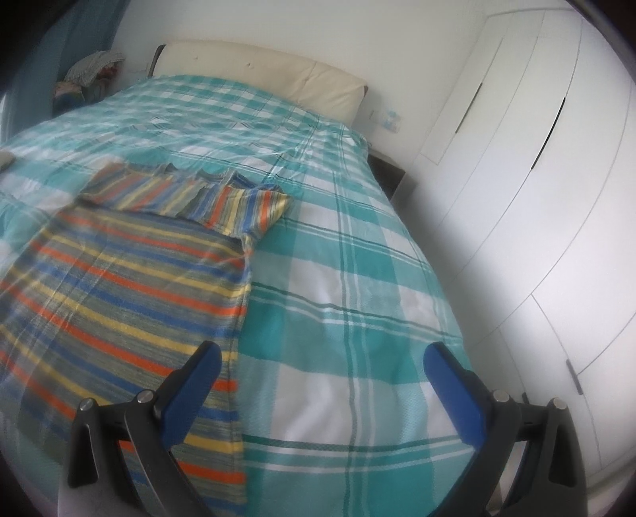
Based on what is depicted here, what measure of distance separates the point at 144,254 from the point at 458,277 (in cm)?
130.9

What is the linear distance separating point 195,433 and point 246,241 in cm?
24.9

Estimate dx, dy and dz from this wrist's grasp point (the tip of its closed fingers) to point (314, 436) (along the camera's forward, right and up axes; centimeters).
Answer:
(4.4, -0.5, -10.4)

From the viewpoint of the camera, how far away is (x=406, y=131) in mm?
1736

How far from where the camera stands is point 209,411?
0.159 m

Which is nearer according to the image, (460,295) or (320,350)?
(320,350)

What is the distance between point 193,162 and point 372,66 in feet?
5.705

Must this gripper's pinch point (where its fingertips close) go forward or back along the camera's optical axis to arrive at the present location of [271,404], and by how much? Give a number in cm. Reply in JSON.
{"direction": "forward", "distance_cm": 5.5}

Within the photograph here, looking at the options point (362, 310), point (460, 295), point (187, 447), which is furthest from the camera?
point (460, 295)

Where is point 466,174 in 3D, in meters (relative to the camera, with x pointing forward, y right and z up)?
(1.230, 0.904, 0.583)

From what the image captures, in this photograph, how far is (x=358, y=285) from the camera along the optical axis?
35.7 centimetres

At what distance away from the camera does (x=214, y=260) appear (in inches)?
11.30

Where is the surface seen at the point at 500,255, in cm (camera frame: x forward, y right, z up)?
(90.8, 83.2, 6.7)

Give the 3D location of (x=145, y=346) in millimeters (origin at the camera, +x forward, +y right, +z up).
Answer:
(173, -156, -68)

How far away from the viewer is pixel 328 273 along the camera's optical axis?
35.5 cm

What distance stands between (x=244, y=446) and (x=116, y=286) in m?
0.205

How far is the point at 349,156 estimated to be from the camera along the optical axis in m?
1.062

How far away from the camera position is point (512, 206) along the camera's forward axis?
0.869m

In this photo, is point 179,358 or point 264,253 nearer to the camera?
point 179,358

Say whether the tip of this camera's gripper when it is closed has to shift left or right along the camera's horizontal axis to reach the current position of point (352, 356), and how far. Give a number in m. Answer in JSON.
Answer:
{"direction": "right", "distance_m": 0.037}

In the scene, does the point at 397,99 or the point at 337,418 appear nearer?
the point at 337,418

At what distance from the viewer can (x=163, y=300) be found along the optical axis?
0.712ft

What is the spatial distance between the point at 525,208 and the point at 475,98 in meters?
1.047

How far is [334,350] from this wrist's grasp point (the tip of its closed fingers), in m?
0.145

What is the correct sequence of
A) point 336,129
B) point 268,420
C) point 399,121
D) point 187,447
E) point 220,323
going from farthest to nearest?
point 399,121
point 336,129
point 220,323
point 268,420
point 187,447

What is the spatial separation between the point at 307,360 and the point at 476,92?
202.0 cm

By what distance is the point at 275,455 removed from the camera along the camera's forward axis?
15.0 cm
